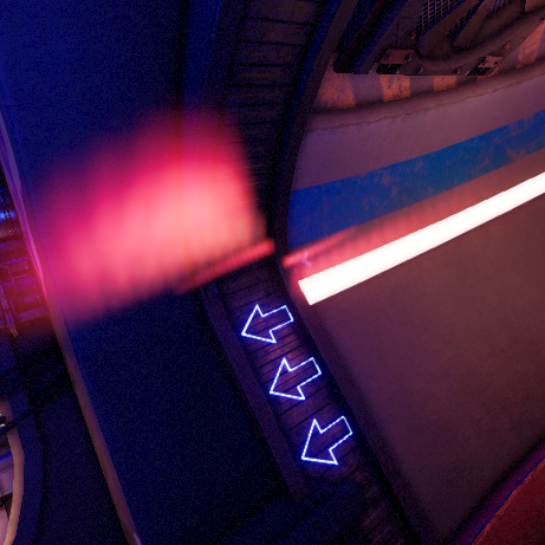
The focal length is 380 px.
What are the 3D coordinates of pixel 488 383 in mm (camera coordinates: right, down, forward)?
(6463, 3286, 11346)

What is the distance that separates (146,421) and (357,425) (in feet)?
14.9

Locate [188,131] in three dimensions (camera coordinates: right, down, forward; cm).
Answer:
(-147, -249, 657)

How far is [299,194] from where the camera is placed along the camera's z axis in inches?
382

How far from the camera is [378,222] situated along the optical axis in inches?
460

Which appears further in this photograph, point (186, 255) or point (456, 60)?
point (456, 60)

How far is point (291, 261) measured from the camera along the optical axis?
10.1 metres

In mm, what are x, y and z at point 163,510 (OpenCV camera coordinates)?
(-1867, 4070, 6752)

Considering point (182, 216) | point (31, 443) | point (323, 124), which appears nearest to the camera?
point (182, 216)

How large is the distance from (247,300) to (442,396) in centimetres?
631

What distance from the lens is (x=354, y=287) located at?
36.5 feet

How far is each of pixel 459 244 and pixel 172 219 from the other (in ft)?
33.0

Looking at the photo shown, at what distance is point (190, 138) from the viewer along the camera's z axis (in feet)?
21.6

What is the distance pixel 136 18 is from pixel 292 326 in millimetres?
6799

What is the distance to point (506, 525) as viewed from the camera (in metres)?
9.21

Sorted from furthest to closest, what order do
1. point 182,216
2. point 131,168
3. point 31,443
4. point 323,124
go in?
1. point 31,443
2. point 323,124
3. point 182,216
4. point 131,168

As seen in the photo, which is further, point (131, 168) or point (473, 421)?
point (473, 421)

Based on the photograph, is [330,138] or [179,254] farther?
[330,138]

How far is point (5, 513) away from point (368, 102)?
52.4 feet

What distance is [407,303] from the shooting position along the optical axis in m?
11.6

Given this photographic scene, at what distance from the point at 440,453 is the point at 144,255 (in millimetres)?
8882

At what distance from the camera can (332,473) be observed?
8158 mm

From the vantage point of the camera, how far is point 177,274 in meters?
8.16
